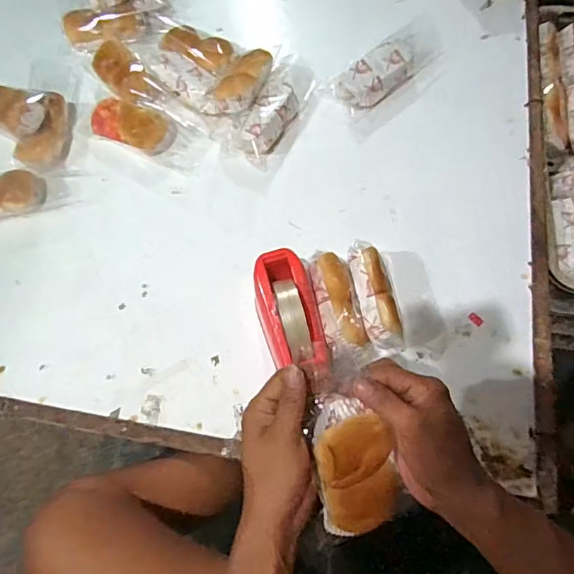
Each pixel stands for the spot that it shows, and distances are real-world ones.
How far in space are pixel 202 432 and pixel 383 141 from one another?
0.529m

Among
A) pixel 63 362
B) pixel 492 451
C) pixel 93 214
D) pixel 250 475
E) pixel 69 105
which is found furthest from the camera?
pixel 69 105

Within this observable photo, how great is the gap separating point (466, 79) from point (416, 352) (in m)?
0.516

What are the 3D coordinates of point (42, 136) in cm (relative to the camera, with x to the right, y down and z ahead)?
(-41.8, -26.0, 83.5)

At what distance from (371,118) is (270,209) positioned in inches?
9.28

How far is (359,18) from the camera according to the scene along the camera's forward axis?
96.9cm

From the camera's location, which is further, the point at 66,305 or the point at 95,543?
the point at 66,305

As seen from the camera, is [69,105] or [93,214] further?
[69,105]

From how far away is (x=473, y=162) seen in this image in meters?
0.784

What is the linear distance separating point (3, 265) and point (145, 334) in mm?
258

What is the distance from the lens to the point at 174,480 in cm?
63.3

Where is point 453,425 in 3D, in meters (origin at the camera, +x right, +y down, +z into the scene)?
(0.134, 0.111, 0.402)

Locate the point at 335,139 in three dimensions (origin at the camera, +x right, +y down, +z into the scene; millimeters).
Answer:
(82, -248, 810)

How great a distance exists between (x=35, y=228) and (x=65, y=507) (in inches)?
17.23

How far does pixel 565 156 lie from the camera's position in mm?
884

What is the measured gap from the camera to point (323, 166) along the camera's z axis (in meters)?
0.800

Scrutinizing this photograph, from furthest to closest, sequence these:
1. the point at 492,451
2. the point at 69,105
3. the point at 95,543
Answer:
1. the point at 69,105
2. the point at 492,451
3. the point at 95,543

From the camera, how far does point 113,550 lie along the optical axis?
55.0cm

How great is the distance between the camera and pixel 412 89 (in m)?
0.862

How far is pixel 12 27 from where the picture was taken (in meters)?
0.973

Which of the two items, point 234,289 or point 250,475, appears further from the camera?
point 234,289

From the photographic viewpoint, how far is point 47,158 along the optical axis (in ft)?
2.704

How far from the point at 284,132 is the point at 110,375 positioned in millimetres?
476
